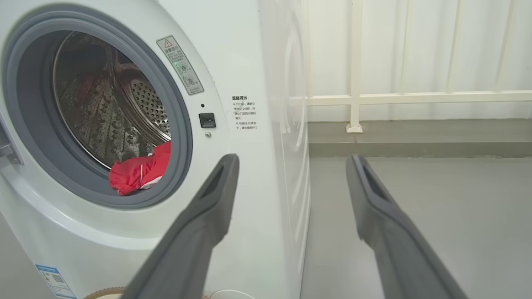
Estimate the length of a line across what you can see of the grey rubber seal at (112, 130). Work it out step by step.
Physical size: about 33.6 cm
Opposite edges: (28, 15), (163, 199)
Apparent size = sqrt((163 - 28)^2 + (199 - 15)^2) = 228 px
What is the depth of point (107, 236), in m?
0.522
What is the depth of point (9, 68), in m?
0.411
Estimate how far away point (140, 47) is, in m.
0.364
